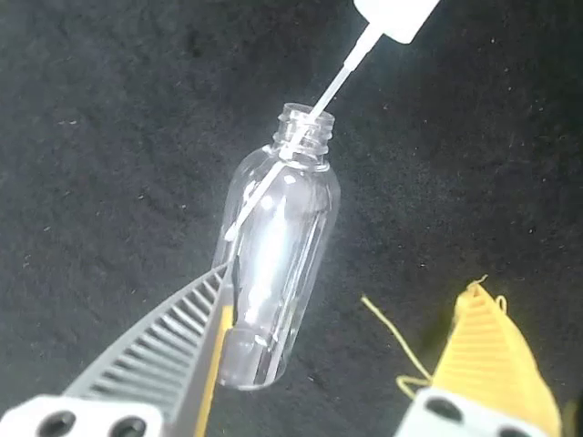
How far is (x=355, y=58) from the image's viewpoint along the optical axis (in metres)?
0.15

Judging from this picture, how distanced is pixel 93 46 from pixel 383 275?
0.15 m

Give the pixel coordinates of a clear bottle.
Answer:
(278, 247)

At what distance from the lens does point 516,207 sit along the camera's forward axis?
16.6 cm

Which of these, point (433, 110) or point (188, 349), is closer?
point (188, 349)

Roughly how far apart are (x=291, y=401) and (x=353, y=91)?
15.8 cm

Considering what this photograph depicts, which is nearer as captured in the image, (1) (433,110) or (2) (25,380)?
(1) (433,110)

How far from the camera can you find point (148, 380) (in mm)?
85

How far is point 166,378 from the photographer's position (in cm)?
8.6

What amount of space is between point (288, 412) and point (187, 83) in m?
0.17

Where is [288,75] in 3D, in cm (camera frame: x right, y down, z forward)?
(0.3, -5.1, 15.2)

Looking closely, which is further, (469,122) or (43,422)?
(469,122)

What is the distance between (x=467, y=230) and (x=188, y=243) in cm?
12.0

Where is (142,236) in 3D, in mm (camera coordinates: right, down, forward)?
(-63, 10, 188)

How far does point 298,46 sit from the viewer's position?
14.8 cm

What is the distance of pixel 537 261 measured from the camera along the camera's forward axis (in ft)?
0.57

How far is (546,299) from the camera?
7.14 inches

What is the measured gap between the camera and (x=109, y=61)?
0.16 meters
